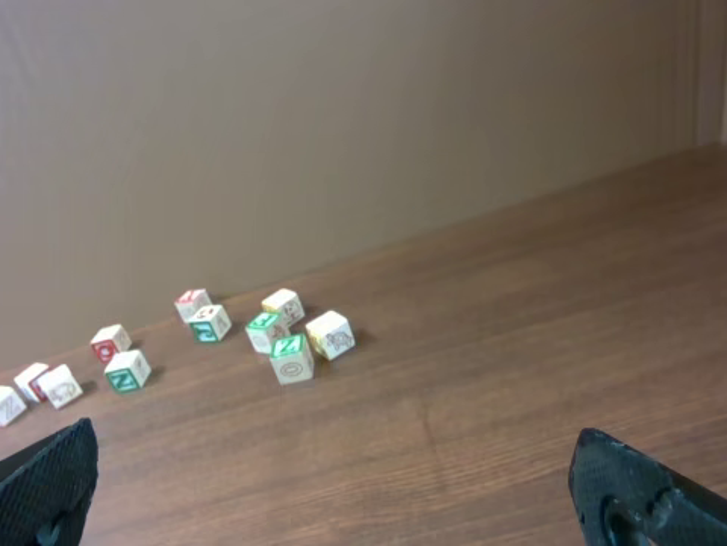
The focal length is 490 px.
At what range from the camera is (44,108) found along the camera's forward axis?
508 mm

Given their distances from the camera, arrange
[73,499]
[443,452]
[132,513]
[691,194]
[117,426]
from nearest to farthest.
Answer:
1. [73,499]
2. [443,452]
3. [132,513]
4. [117,426]
5. [691,194]

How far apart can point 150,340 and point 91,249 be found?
13.3 centimetres

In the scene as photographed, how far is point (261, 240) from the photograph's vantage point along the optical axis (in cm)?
61.1

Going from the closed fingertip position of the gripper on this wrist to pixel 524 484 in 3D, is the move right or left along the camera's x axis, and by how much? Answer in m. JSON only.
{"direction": "right", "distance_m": 0.099}

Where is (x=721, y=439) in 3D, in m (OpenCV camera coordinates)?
(0.197, 0.092, 0.281)

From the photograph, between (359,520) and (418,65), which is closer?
(359,520)

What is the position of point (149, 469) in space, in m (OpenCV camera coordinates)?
(-0.171, 0.157, 0.381)

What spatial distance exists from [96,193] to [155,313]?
16.9 cm

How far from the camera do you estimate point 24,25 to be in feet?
1.554

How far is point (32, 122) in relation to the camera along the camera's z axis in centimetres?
51.1

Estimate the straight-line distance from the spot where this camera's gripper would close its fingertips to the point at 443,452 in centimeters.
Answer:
25.0

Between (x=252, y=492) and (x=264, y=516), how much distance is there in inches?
0.97

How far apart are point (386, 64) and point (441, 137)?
10.6cm

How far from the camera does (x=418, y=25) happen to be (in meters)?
0.535

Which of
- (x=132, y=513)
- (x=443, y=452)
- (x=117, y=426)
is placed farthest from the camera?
(x=117, y=426)

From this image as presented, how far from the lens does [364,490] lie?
1.027 feet

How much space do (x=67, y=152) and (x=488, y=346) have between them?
0.492 meters

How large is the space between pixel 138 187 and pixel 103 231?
73mm

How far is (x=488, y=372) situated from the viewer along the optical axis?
37.9cm

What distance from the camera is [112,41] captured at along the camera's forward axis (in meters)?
0.493

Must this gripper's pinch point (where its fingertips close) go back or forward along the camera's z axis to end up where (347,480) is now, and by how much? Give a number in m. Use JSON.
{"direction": "forward", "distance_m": 0.229}

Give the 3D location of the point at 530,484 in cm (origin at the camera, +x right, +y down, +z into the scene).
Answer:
(9.6, 12.2, 28.7)

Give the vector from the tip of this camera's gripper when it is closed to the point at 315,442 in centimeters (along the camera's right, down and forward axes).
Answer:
(-3.0, 9.0, 26.6)

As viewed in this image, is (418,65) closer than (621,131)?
Yes

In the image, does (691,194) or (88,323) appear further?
(88,323)

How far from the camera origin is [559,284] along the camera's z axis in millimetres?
456
